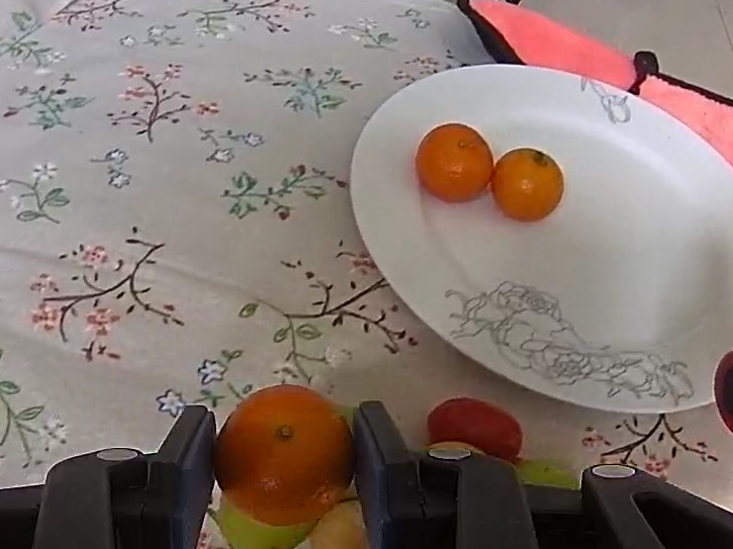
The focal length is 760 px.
Laying a cloth over one half of the frame, right or left, which half leaves the part of the floral cloth at (50,205) uncovered? right
Assuming x increases rightward, does the white plate at (618,301) have a larger x-coordinate than the image's centre pixel? yes
